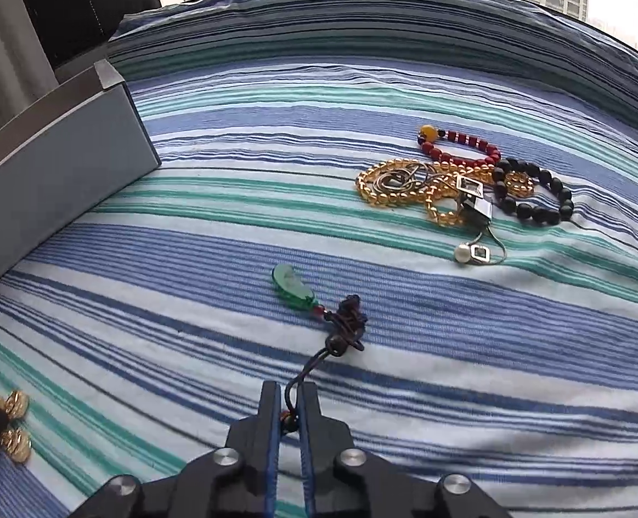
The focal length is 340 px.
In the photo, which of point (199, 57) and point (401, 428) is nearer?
point (401, 428)

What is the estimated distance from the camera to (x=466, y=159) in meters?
0.243

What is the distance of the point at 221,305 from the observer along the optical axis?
0.604 ft

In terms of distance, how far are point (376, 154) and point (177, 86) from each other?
38.8cm

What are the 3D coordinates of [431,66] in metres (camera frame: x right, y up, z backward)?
(0.165, 0.280, -0.409)

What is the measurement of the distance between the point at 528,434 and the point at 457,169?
7.47 inches

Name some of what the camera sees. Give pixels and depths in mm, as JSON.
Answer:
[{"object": "dark knot", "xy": [346, 318], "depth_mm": 163}, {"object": "green pendant", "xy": [292, 285], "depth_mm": 185}]

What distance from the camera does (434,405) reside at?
138 millimetres

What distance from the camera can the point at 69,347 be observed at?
17.2 centimetres

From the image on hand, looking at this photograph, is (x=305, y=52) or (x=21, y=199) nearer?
(x=21, y=199)

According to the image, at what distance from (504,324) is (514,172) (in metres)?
0.138

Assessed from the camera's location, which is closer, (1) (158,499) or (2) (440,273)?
(1) (158,499)

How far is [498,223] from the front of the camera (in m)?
0.207

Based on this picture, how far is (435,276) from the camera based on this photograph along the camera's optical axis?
0.183 meters

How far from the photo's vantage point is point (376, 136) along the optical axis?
284 millimetres

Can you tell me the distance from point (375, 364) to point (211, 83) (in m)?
0.460

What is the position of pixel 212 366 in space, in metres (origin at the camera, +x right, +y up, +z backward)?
(-0.054, -0.055, -0.159)

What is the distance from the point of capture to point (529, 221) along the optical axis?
0.207 m
